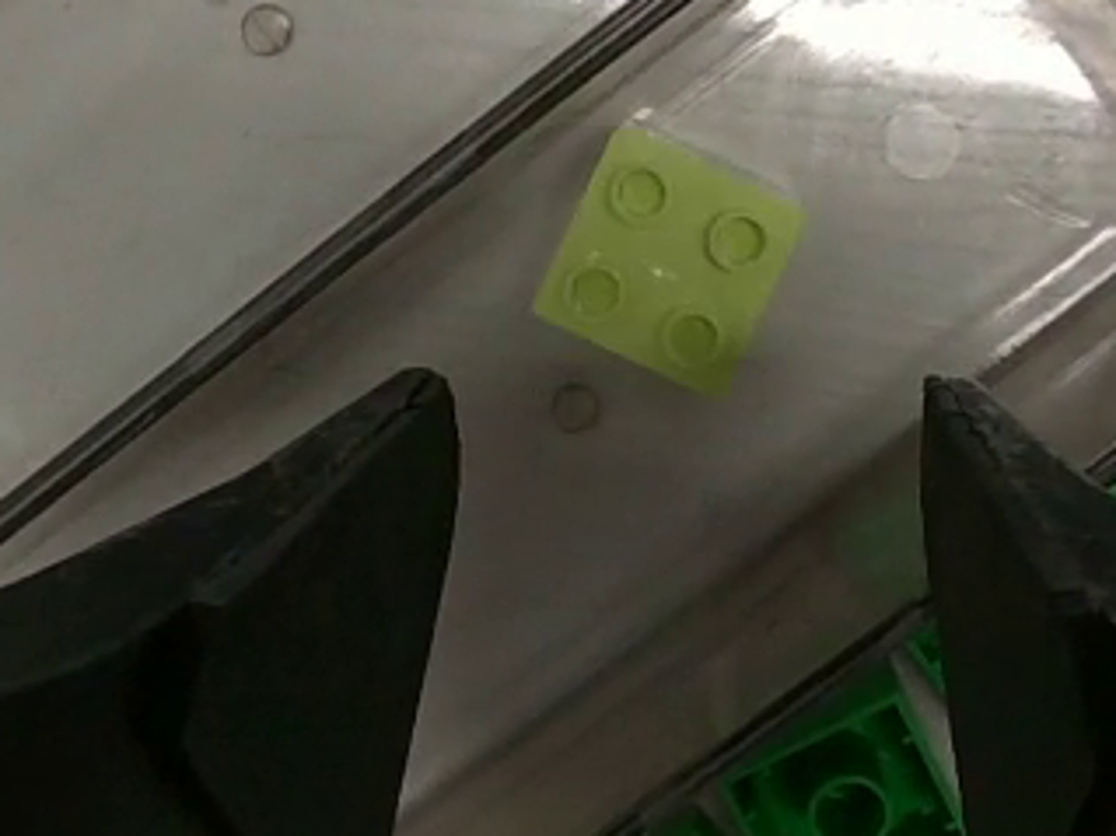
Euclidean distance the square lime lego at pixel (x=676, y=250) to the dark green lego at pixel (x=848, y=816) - 93 millimeters.
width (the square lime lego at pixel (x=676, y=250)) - 31 millimeters.
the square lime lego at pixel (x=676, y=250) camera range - 205 millimeters.
